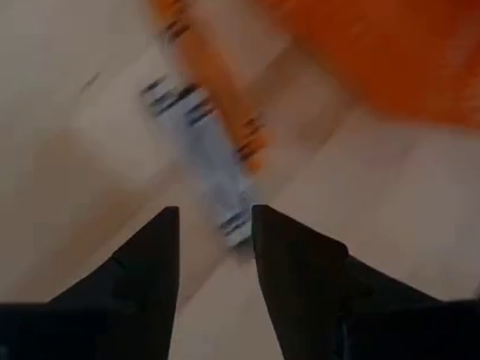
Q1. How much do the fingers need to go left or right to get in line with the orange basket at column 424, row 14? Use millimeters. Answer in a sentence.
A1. The lateral offset of the orange basket at column 424, row 14 from the gripper fingertips is 120 millimeters right.

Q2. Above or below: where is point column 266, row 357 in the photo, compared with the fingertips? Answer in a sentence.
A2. In the photo, point column 266, row 357 is below the fingertips.

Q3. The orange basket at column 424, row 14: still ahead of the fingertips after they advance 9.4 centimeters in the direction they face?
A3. Yes

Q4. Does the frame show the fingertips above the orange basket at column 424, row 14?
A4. No.

